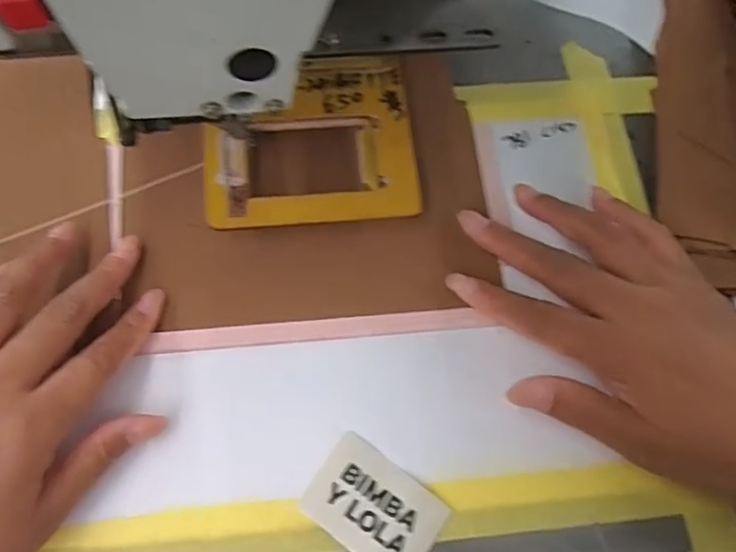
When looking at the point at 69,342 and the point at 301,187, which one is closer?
the point at 69,342

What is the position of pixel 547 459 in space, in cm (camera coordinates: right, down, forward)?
(8.5, 8.8, 28.0)

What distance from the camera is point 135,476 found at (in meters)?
0.244

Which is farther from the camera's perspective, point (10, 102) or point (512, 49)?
point (10, 102)

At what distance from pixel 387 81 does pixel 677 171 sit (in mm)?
164

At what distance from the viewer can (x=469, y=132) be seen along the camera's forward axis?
1.068 feet

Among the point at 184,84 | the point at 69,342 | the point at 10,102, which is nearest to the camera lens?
the point at 184,84

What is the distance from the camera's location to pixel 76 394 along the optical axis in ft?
0.739

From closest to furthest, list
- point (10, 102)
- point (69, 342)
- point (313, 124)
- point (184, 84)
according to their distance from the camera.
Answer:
point (184, 84) → point (69, 342) → point (313, 124) → point (10, 102)

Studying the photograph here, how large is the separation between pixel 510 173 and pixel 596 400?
0.420 ft

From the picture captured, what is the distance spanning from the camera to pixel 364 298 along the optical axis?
11.41 inches

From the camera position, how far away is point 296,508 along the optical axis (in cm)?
25.0

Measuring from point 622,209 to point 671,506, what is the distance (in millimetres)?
143

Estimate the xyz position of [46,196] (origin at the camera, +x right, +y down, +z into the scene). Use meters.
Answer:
(-0.252, -0.062, 0.426)

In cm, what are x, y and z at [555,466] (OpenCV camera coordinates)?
(8.8, 9.1, 27.9)

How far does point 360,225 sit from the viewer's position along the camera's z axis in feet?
0.983

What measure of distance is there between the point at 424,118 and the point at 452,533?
0.213 metres

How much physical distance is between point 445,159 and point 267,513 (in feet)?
0.665

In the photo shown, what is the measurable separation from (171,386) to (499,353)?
6.27 inches

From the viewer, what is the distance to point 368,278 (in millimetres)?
292

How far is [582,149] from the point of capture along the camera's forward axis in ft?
1.082

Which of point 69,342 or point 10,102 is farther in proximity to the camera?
point 10,102

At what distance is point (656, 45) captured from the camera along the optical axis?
1.163 feet
